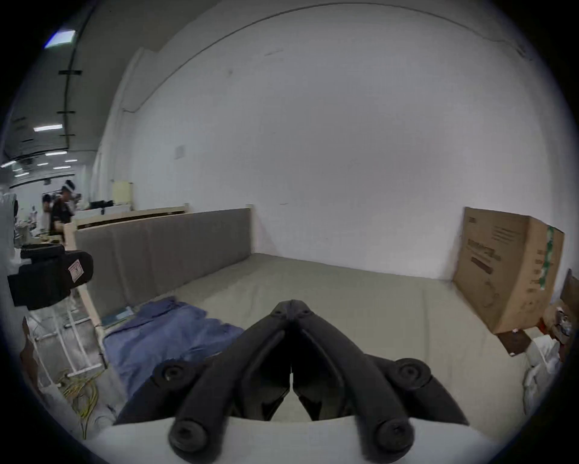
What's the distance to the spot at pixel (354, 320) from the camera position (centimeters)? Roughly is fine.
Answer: It's about 56 cm away.
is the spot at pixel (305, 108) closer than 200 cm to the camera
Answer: yes
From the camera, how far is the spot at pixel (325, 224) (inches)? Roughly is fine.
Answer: Around 43 in.
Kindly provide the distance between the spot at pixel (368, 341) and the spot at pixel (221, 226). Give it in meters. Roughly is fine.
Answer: Around 0.94 m.
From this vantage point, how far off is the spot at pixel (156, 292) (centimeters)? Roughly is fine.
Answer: Its depth is about 60 cm.
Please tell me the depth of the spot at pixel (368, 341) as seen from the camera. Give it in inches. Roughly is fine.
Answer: It's 17 in away.
